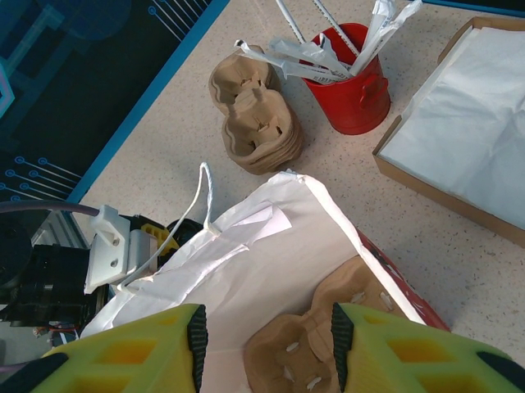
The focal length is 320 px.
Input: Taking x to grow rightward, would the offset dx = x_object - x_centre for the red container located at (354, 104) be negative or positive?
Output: Positive
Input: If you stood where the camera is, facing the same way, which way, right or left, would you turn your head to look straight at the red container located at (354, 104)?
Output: Right
